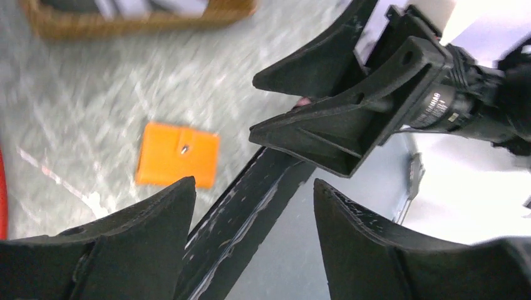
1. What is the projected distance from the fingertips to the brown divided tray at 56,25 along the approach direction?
0.164 meters
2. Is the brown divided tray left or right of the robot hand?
Left
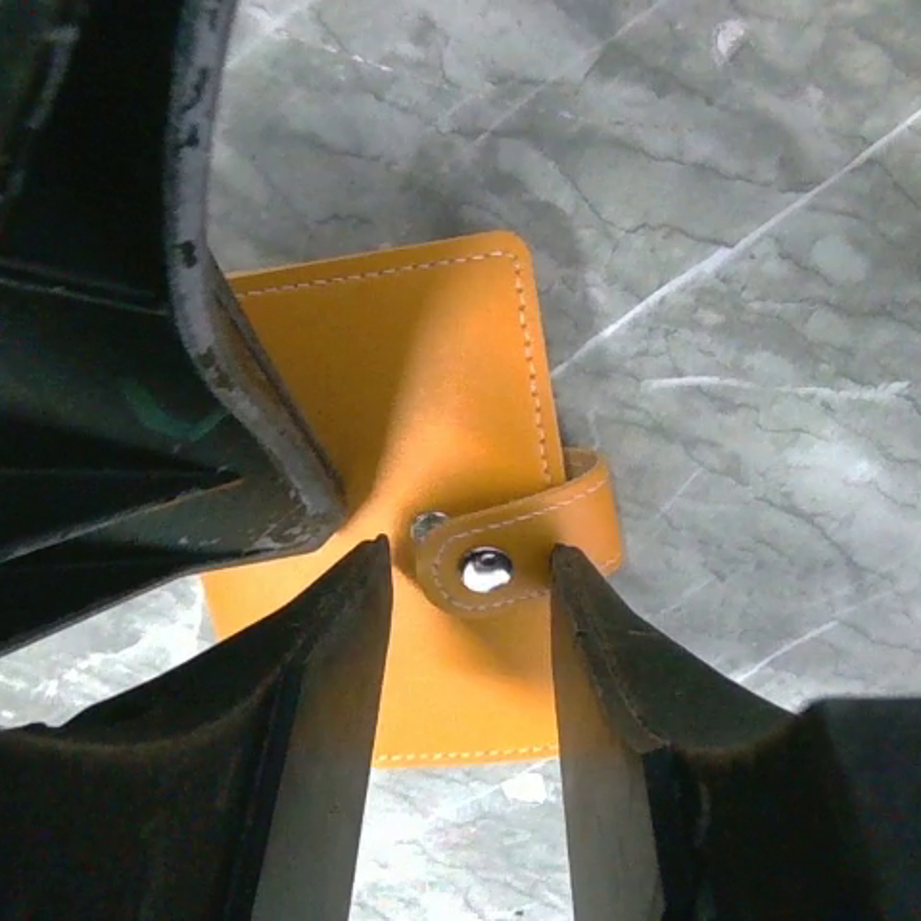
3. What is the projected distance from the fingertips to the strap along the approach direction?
0.006 meters
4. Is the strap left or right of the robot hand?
Right
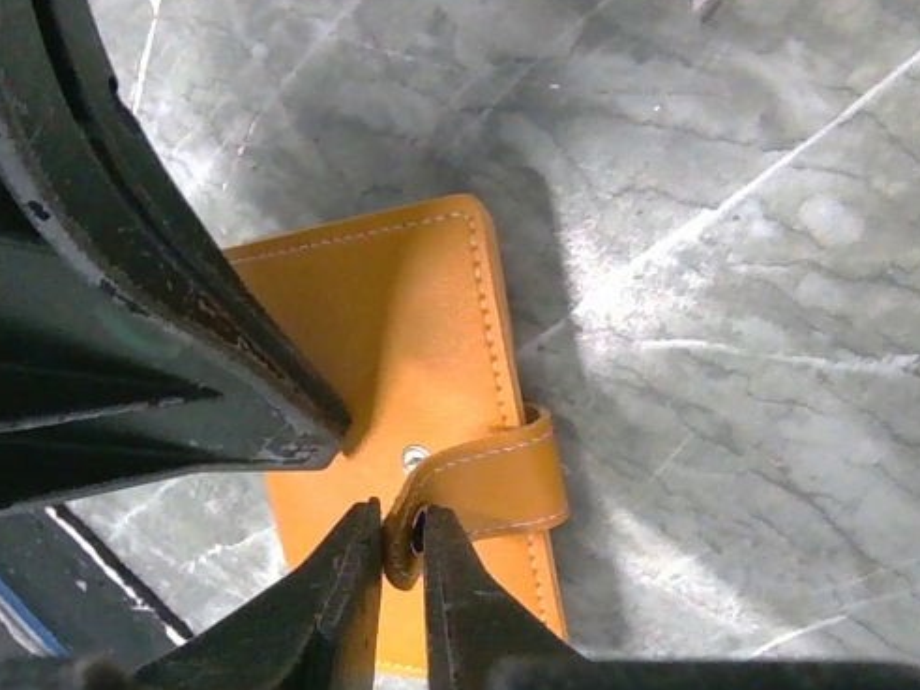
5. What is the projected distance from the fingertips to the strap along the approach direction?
0.011 meters
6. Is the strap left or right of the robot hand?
Right
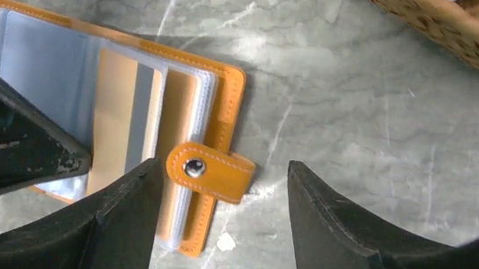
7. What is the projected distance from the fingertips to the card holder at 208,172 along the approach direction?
0.013 meters
